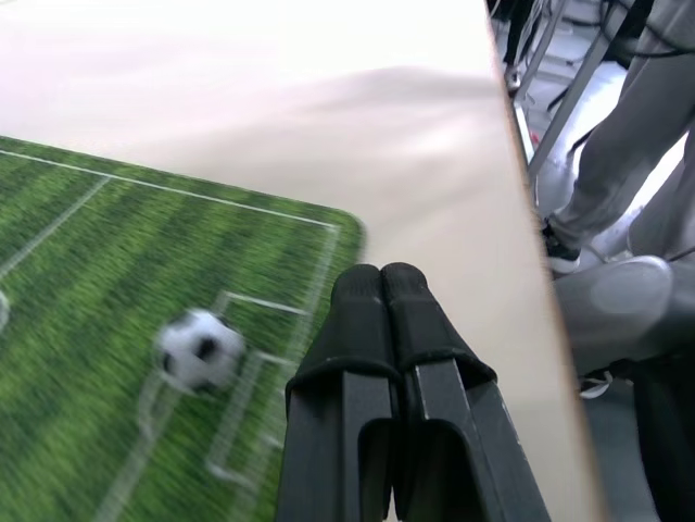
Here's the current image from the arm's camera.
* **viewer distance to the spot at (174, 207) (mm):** 178
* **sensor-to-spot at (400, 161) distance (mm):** 223
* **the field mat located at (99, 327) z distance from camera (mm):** 132
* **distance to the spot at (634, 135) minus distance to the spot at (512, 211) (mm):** 667
